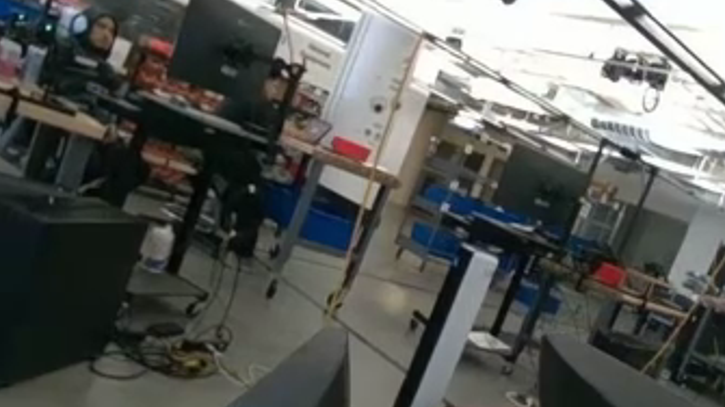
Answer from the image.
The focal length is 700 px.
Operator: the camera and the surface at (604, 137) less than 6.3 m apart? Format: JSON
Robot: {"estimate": true}
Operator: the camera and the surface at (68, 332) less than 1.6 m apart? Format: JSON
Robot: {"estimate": false}
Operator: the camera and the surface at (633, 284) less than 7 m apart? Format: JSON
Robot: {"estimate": true}
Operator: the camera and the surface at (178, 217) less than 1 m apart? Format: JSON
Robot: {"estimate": false}
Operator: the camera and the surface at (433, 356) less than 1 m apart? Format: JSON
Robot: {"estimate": false}
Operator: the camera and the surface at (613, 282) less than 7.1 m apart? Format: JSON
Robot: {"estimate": true}
